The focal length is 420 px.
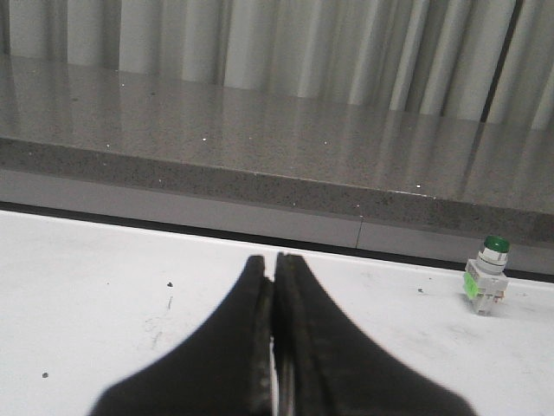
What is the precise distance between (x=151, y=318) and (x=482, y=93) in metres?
1.011

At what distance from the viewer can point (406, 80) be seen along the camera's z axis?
1086 millimetres

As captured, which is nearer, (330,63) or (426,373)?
(426,373)

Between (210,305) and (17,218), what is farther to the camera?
(17,218)

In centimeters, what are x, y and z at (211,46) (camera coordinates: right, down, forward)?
(-16.8, -36.1, 108.1)

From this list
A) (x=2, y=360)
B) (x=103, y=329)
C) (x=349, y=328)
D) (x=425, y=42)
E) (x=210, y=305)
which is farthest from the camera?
(x=425, y=42)

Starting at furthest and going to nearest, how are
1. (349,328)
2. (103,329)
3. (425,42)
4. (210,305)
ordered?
1. (425,42)
2. (210,305)
3. (103,329)
4. (349,328)

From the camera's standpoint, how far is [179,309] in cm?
40.5

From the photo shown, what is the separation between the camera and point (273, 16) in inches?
41.83

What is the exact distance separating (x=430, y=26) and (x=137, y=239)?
0.900m

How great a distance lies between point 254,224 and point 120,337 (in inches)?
8.86

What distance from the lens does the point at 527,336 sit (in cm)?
43.4

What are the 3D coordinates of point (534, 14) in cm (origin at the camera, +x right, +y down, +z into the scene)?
(61.6, -41.8, 102.5)

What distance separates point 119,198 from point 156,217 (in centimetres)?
5.0

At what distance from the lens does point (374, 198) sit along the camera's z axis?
51.2 centimetres

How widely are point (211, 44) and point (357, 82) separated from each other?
38.4 centimetres

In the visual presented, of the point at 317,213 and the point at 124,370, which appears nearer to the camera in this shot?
the point at 124,370

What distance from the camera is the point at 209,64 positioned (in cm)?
109.5

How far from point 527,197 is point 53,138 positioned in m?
0.605

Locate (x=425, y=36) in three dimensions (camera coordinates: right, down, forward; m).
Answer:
(0.370, -0.380, 1.070)

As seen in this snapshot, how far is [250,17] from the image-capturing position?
102.6 cm

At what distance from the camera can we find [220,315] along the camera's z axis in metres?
0.086

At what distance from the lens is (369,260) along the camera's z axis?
54.2cm
